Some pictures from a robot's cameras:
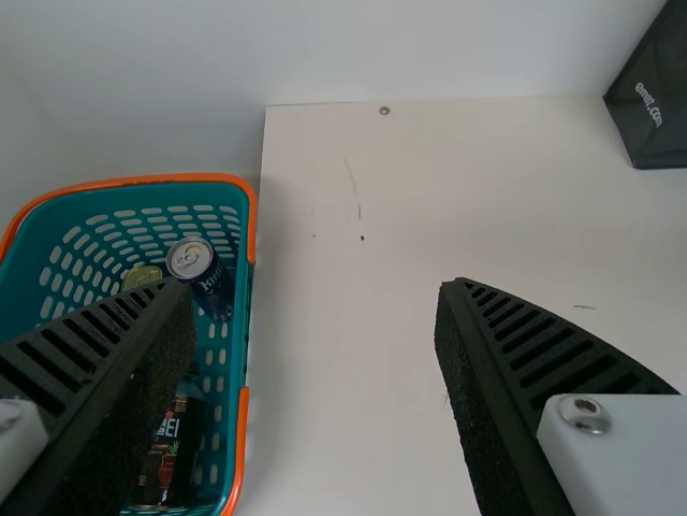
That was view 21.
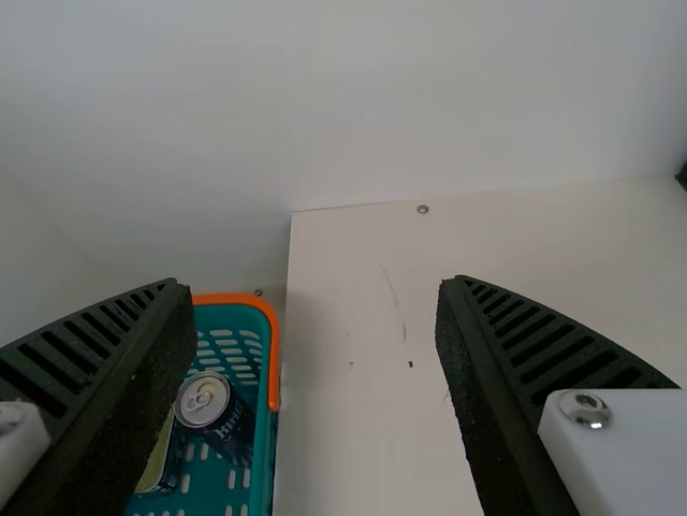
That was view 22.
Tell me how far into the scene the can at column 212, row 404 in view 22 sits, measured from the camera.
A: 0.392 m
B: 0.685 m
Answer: A
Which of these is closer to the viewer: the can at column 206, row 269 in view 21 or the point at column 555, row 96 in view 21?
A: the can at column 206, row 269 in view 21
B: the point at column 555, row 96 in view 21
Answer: A
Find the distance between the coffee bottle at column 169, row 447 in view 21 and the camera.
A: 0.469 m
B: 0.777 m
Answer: A
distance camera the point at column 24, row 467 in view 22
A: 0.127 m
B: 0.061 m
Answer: B
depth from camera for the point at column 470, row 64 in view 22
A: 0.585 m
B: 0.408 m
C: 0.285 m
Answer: B
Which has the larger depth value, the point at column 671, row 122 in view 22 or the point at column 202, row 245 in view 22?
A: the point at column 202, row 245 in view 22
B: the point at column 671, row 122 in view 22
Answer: A
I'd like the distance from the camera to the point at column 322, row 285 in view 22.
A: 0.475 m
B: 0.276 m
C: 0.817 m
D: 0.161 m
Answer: A
